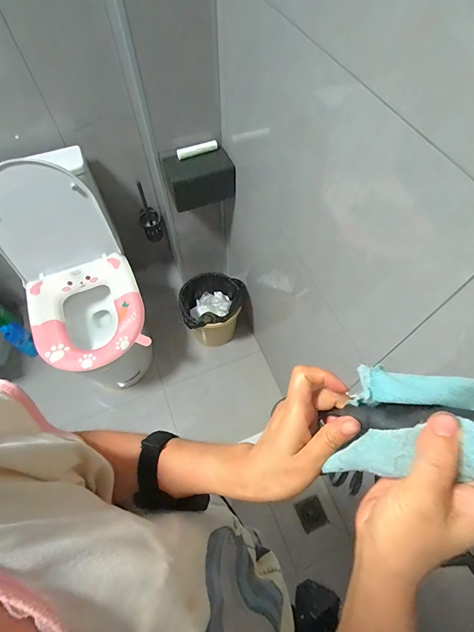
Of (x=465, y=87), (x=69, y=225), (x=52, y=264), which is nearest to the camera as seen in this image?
(x=465, y=87)

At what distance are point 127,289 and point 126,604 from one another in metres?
1.184

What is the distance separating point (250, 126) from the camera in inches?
39.60

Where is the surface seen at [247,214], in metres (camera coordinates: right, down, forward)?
(0.045, -0.411, 1.285)

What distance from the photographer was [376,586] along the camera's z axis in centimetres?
19.1

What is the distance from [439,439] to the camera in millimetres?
183

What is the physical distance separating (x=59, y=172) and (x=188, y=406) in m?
1.000

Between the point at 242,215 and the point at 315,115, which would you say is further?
the point at 242,215

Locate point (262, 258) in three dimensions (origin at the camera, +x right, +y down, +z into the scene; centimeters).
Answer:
(11.9, -26.3, 144.9)

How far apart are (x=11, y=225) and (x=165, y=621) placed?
1196 mm

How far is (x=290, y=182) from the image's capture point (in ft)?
3.974

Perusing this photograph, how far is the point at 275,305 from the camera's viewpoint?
1391mm

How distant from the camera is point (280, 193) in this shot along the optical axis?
122.8 cm

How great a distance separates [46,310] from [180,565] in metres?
1.186

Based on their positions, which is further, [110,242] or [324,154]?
[110,242]

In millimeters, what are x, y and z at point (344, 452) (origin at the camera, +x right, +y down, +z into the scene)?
(81, 104, 239)

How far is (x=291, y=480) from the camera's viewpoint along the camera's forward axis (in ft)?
0.840

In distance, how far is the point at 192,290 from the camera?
1433mm

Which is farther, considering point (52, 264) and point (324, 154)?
point (52, 264)

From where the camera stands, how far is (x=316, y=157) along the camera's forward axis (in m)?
1.188

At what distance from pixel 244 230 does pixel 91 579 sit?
128.4 cm

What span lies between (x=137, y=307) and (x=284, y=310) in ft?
2.055

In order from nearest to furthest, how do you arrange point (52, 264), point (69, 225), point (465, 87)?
point (465, 87), point (69, 225), point (52, 264)
